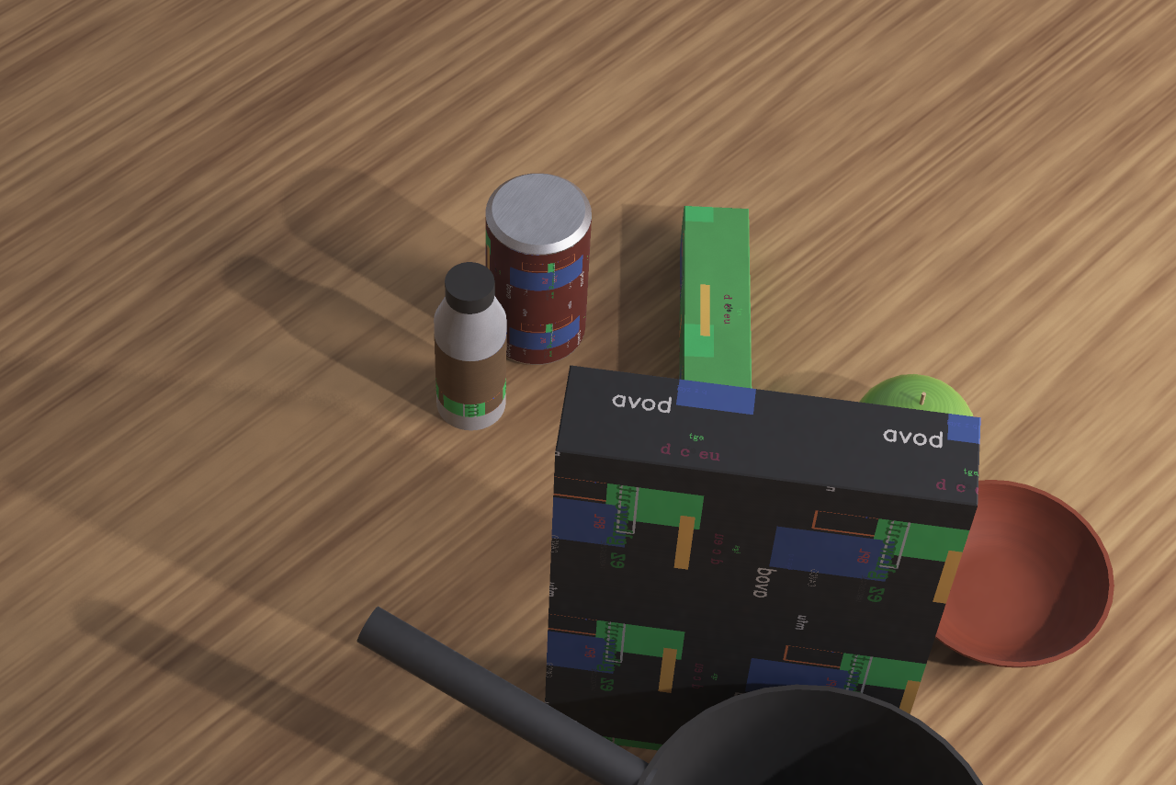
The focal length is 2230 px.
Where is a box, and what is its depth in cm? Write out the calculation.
Position in the image: (715, 296)
Edge pixels: (680, 296), (750, 296)
Size in pixels = 750 - 680 = 70 px
Physical size ≈ 4.6 cm
Distance = focal length * physical size / size in pixels = 2230 * 4.6 / 70 = 146.5 cm
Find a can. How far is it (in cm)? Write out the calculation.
Position in the image: (539, 264)
Edge pixels: (489, 268), (588, 268)
Size in pixels = 588 - 489 = 99 px
Physical size ≈ 6.2 cm
Distance = focal length * physical size / size in pixels = 2230 * 6.2 / 99 = 139.7 cm
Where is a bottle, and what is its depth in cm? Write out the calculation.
Position in the image: (470, 349)
Edge pixels: (435, 346), (505, 346)
Size in pixels = 505 - 435 = 70 px
Physical size ≈ 4.3 cm
Distance = focal length * physical size / size in pixels = 2230 * 4.3 / 70 = 137.0 cm
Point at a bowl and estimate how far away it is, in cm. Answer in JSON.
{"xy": [1026, 580], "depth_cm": 137.6}
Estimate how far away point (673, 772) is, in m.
1.212
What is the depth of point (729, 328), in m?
1.437
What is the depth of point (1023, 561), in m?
1.384
